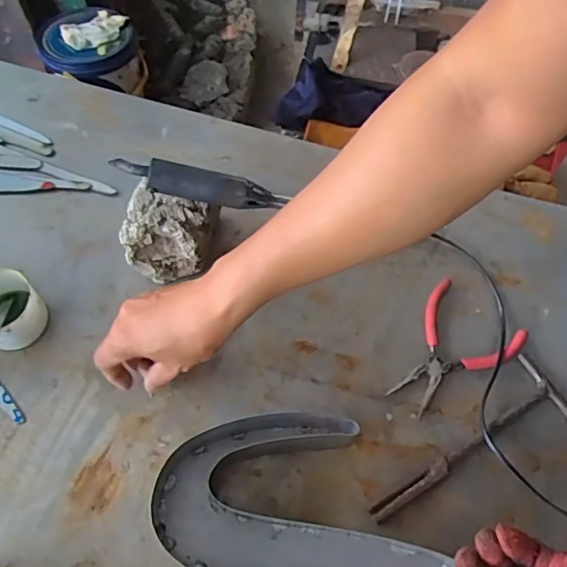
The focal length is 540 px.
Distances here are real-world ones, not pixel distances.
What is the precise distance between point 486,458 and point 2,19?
1415mm

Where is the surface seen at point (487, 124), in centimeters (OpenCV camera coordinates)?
(12.5, -9.7, 33.1)

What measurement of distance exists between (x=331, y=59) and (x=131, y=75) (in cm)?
58.4

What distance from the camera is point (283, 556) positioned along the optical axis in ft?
1.52

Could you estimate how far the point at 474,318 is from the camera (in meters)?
0.57

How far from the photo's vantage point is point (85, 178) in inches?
24.75

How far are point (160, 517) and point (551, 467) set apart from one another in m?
0.36

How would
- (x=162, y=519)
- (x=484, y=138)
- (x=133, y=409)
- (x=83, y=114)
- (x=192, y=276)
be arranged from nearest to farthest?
(x=484, y=138) < (x=162, y=519) < (x=133, y=409) < (x=192, y=276) < (x=83, y=114)

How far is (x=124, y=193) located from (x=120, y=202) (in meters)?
0.01

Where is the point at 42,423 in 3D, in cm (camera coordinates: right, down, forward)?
(-22.6, 13.1, 50.9)

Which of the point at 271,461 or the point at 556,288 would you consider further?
the point at 556,288

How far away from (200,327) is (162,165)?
0.18 m

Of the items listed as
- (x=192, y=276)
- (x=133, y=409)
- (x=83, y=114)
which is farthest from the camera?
(x=83, y=114)

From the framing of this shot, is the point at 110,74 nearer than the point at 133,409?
No

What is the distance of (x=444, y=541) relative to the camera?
471 mm

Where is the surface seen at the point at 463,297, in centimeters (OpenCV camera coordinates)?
(19.4, 1.5, 58.8)

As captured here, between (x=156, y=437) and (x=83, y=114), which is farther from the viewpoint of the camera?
(x=83, y=114)

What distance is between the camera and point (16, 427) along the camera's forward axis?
504mm

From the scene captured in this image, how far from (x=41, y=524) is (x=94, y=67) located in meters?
1.07

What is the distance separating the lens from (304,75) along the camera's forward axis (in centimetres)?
91.6

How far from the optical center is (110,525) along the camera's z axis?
47.0cm

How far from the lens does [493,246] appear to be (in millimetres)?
616

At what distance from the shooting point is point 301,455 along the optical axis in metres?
0.51
